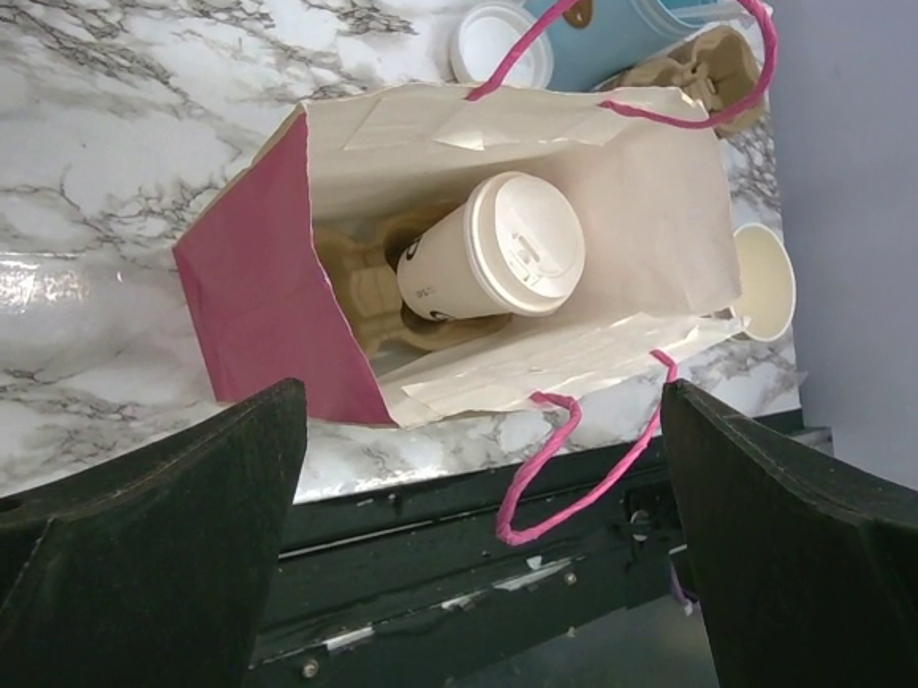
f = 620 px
How far is the white cup located at <504, 253> in front of your fingers, counting only the direction they point (cm)? Answer in JSON.
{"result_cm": 17.1}
How much lateral travel brings the tool tip in line with the white cup located at <504, 253> (cm)? Answer in JSON. Use signs: + is right.
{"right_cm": 0.3}
